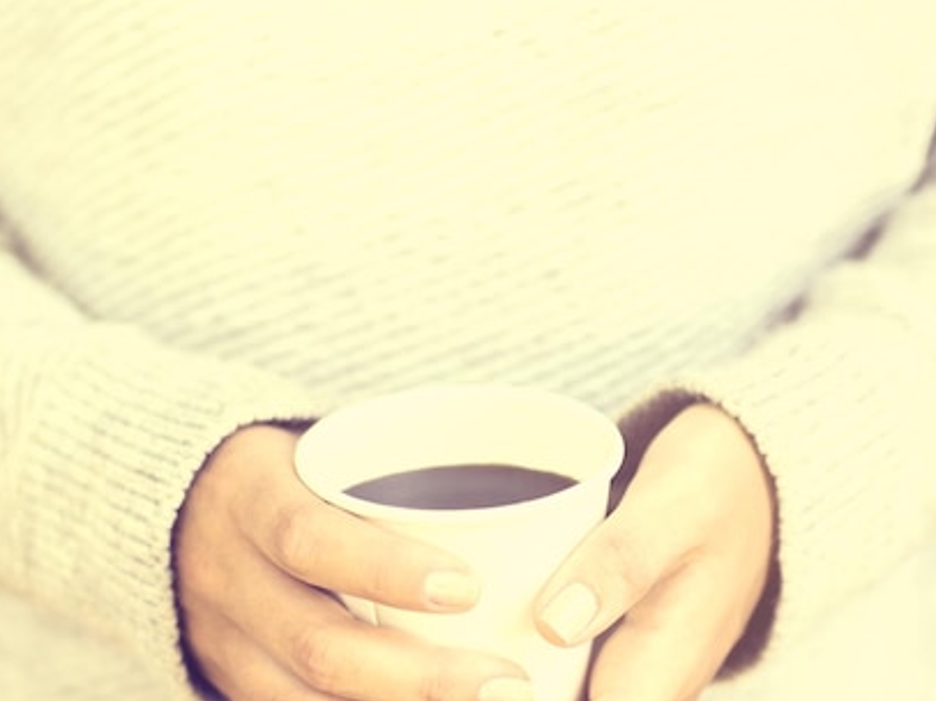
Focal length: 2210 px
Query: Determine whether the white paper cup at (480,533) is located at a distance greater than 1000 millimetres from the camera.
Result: No
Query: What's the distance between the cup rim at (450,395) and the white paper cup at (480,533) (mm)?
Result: 65
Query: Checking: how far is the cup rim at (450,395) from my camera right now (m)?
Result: 0.613
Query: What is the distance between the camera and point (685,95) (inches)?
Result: 27.3
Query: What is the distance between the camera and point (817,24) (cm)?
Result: 70.7
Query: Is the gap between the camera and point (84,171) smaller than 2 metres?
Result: Yes
